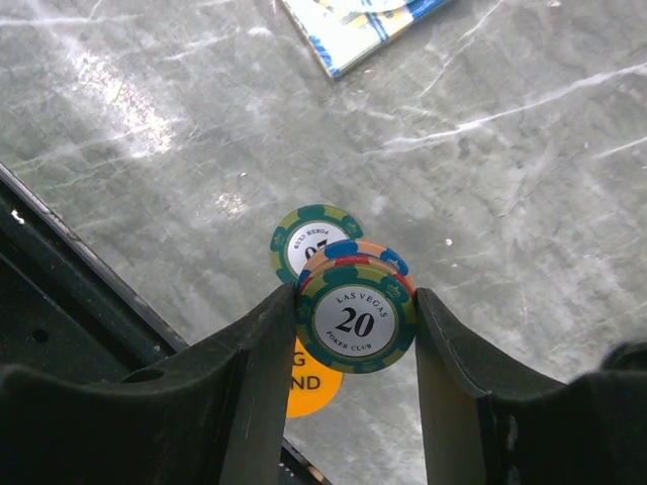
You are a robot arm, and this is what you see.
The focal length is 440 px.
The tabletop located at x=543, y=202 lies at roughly 175 mm from the camera.
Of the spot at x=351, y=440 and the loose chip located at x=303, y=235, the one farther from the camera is the spot at x=351, y=440.
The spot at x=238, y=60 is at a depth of 165 mm.
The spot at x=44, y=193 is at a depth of 183 mm.
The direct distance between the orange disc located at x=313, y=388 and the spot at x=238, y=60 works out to 140 mm.
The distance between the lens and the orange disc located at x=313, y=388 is 200 mm.
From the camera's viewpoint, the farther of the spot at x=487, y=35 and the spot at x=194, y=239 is the spot at x=194, y=239.
